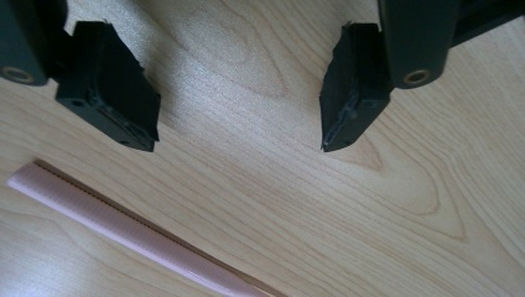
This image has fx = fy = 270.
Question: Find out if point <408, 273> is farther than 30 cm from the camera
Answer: Nope.

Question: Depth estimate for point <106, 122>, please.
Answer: 7.1 cm.

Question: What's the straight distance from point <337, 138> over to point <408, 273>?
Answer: 12.5 cm.

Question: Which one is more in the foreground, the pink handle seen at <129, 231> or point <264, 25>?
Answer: Point <264, 25>.

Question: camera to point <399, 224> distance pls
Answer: 14.0 cm.

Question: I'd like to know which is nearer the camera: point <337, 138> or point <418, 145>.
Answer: Point <337, 138>.

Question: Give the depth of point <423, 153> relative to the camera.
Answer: 12.2 cm.

